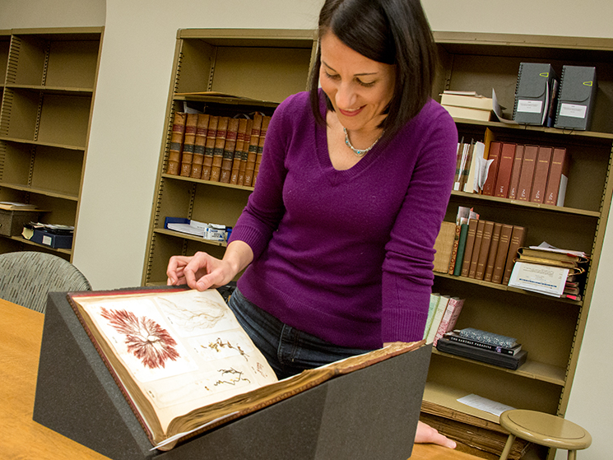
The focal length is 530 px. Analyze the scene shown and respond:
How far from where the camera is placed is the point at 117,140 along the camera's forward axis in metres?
3.50

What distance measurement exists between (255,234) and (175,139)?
2.29m

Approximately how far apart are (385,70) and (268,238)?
0.43 meters

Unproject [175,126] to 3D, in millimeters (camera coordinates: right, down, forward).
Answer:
(-790, -626, 3186)

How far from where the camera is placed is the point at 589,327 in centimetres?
239

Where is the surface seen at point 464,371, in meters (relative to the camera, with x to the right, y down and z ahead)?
(0.83, 0.74, 2.81)

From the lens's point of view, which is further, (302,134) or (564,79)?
(564,79)

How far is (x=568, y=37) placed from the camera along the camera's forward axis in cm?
234

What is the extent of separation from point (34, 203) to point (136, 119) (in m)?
1.54

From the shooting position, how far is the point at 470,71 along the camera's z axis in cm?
281

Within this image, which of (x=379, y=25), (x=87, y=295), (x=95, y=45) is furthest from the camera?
(x=95, y=45)

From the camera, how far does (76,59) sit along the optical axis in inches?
165

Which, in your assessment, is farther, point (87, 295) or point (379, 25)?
point (379, 25)

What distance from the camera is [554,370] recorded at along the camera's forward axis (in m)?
2.52

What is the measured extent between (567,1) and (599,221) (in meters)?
1.03

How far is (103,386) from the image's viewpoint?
54 centimetres

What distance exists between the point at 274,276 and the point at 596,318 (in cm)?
193

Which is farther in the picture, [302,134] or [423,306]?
[302,134]

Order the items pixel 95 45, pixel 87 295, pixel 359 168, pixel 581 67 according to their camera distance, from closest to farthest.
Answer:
1. pixel 87 295
2. pixel 359 168
3. pixel 581 67
4. pixel 95 45

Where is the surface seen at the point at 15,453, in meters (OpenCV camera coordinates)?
(-0.33, 0.25, 0.59)

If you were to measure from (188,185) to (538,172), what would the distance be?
81.2 inches

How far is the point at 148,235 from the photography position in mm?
3248

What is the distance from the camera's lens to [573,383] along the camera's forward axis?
7.88ft
